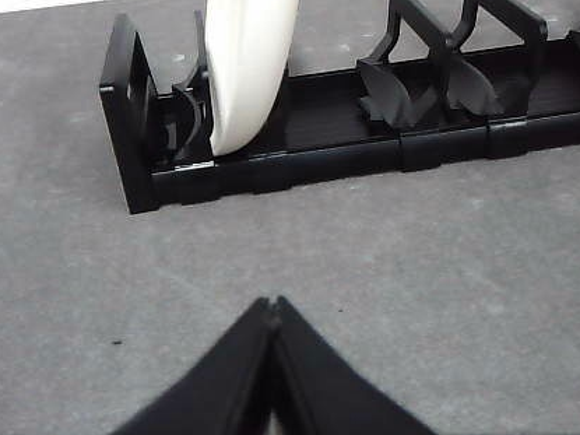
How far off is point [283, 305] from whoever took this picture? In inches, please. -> 5.0 inches.
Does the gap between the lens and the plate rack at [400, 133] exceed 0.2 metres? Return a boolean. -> True
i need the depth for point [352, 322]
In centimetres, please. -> Depth: 28.0 centimetres.
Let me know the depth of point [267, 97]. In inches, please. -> Estimated at 11.8 inches.
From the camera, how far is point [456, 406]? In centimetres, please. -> About 24.3 centimetres from the camera.
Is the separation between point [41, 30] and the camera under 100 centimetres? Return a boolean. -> True
